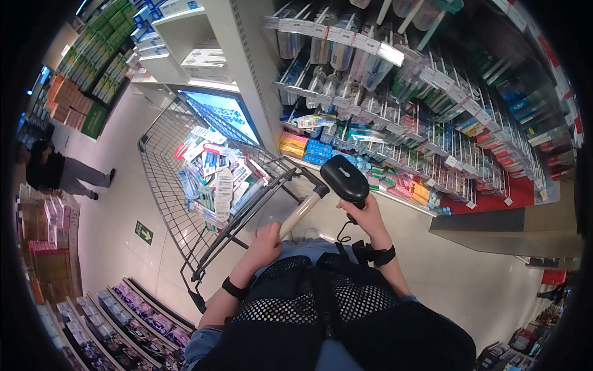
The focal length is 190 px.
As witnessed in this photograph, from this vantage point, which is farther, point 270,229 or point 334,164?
point 270,229

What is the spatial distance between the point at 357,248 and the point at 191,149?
97.5cm

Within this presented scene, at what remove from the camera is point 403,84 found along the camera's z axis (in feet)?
1.581

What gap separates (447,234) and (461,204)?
1.863 feet

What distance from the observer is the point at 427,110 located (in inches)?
26.41

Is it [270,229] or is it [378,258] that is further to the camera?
[270,229]

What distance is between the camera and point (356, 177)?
341mm

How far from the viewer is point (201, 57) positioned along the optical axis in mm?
516

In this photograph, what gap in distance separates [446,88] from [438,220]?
149.7cm

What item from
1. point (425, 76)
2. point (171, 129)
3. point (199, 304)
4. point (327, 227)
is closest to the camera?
point (425, 76)

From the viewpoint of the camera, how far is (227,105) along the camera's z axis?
837mm

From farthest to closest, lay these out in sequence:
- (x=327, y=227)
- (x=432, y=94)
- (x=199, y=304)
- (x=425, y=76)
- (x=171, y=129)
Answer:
1. (x=327, y=227)
2. (x=171, y=129)
3. (x=432, y=94)
4. (x=199, y=304)
5. (x=425, y=76)

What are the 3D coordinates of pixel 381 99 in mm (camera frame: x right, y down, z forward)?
(331, -375, 662)

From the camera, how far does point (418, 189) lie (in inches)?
47.63

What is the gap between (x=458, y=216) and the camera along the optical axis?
1.260m

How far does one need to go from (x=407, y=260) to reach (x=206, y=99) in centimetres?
192.2

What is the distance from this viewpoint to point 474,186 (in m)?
0.934

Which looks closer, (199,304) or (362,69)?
(199,304)

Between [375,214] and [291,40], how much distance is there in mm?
627

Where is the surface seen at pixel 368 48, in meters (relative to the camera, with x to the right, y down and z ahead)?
(0.156, -0.327, 0.323)

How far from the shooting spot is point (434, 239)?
1421 millimetres

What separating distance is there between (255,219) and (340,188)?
1.184m

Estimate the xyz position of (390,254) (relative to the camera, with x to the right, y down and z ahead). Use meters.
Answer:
(0.192, 0.136, 0.358)
